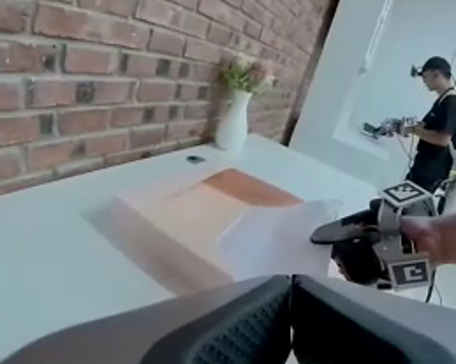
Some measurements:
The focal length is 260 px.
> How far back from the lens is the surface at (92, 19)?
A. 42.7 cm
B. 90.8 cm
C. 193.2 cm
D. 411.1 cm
A
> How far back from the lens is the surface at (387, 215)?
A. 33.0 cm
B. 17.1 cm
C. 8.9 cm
A
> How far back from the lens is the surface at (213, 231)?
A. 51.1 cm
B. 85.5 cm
A
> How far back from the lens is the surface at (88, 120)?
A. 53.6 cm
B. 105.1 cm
A
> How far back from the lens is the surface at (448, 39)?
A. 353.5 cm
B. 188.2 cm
B
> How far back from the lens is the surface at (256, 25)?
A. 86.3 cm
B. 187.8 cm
A
